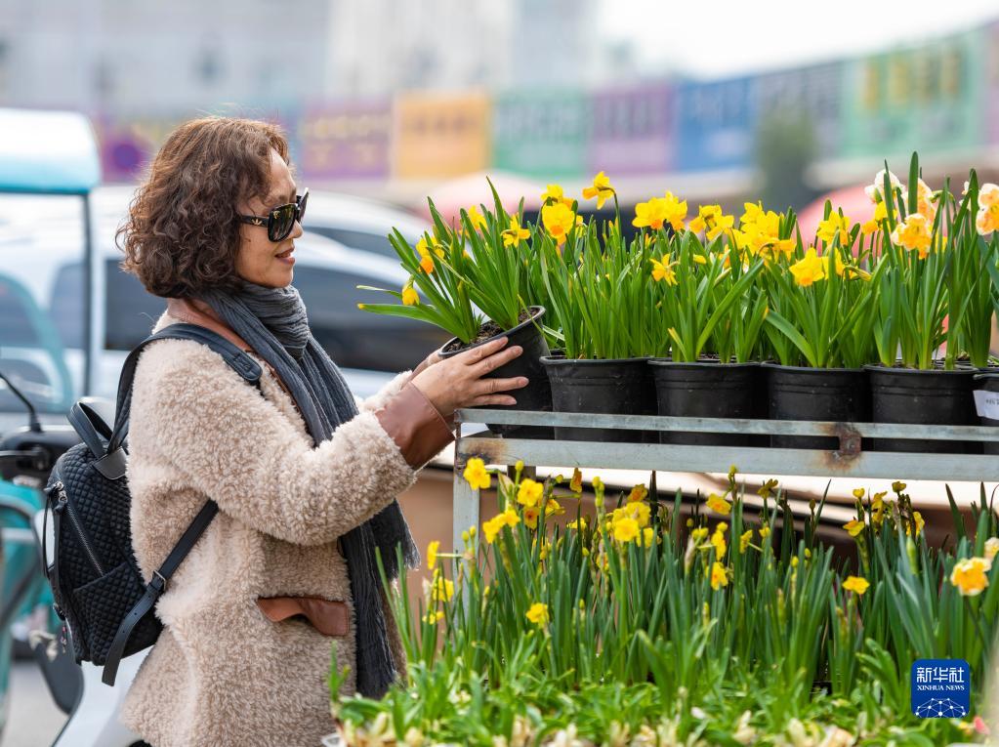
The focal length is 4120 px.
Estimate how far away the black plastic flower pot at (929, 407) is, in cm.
546.2
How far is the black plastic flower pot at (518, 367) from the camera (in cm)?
562.4
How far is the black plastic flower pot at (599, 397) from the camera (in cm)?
554.5
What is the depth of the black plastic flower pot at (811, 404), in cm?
549.3
